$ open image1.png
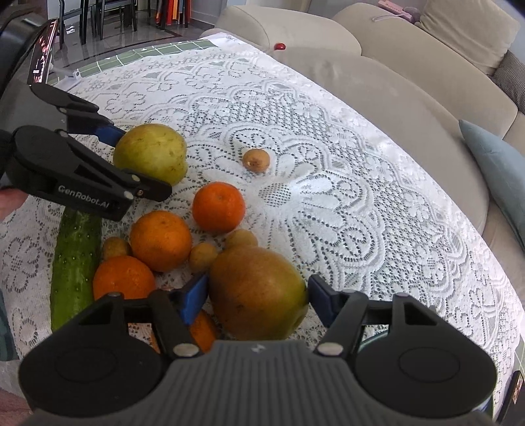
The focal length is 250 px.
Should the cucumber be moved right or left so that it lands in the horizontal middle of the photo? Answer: Right
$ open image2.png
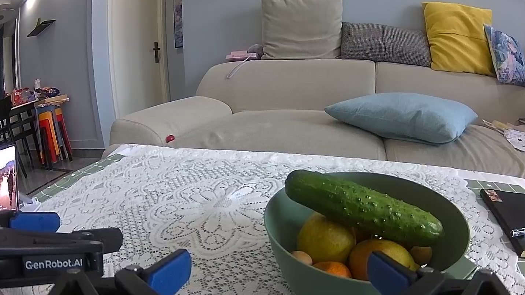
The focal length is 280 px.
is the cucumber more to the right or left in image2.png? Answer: Right
